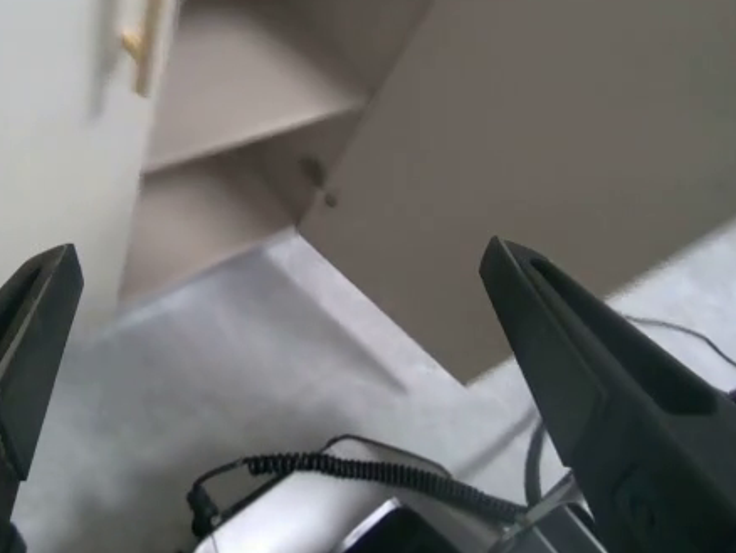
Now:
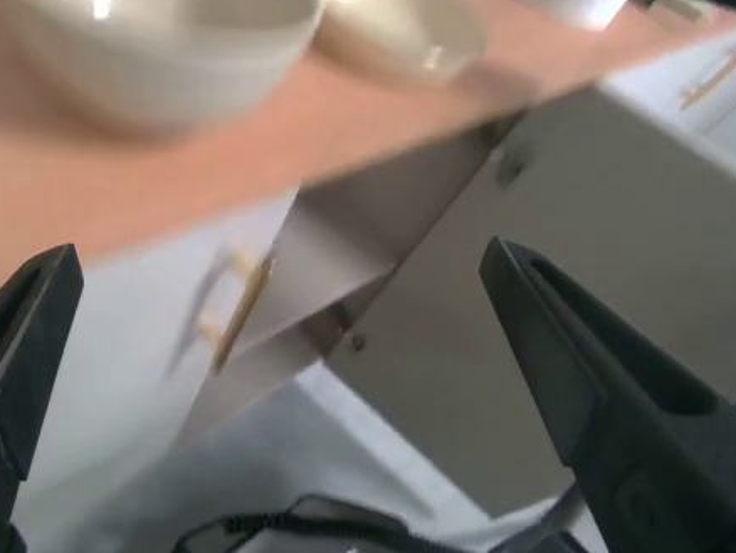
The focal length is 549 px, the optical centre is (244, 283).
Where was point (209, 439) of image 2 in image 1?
[173, 307]
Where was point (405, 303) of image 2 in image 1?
[381, 144]
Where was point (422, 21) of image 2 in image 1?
out of view
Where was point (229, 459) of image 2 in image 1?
[195, 328]
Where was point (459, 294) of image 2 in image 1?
[438, 124]
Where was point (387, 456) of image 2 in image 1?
[362, 333]
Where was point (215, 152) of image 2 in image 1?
out of view
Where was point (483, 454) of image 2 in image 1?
[460, 312]
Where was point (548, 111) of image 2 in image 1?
out of view
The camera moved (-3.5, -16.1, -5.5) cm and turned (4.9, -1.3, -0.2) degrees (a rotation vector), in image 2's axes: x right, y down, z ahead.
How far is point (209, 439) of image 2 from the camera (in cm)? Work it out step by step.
Match in image 1: (173, 307)
Lens distortion: small
With the camera's turn undone = (173, 307) rotated by (-4.9, 1.3, 0.2) degrees = (185, 354)
Shift in y = 354 - 439 = -85 px
Pixels from centre = 354 - 283 = 71 px
Depth = (focal length * move down - pixels from centre * move ahead) / shift = (549 * (-16.1) - 71 * (-5.5)) / (-85) = (-8838.9 - (-390.5)) / (-85) = -8448.4 / (-85) = 99.4 cm
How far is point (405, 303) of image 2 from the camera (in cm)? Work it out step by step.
Match in image 1: (381, 144)
Lens distortion: small
With the camera's turn undone = (381, 144) rotated by (-4.9, 1.3, 0.2) degrees = (392, 193)
Shift in y = 193 - 303 = -110 px
Pixels from centre = 193 - 283 = -90 px
Depth = (focal length * move down - pixels from centre * move ahead) / shift = (549 * (-16.1) - (-90) * (-5.5)) / (-110) = (-8838.9 - 495) / (-110) = -9333.9 / (-110) = 84.9 cm
